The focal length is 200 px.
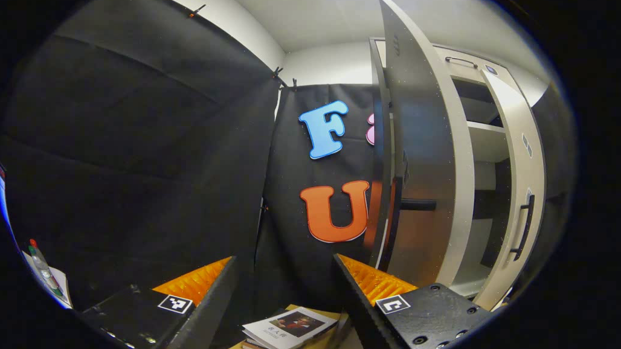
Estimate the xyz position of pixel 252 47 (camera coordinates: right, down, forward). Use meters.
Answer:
(-0.442, -1.205, 1.222)

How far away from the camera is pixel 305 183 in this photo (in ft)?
2.748

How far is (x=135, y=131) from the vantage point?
0.346 m

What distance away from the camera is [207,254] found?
0.578 meters

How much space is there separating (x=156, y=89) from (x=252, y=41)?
51.00 inches

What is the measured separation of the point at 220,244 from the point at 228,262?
2.046 ft

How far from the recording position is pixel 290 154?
88.3cm

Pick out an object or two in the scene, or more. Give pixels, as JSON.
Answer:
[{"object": "bottle", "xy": [43, 267]}]

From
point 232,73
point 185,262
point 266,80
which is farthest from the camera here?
point 266,80

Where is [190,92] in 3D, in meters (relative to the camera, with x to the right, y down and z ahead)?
(-0.383, -0.309, 0.489)

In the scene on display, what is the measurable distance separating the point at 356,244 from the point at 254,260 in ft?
1.537

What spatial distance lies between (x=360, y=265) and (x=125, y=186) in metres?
0.566

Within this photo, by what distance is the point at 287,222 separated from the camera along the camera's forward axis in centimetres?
80.8

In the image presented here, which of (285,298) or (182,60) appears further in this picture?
(285,298)

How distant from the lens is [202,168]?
1.861 ft

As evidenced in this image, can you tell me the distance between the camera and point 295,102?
97.1cm

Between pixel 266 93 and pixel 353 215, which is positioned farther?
pixel 266 93

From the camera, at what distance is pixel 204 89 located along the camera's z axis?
1.761ft
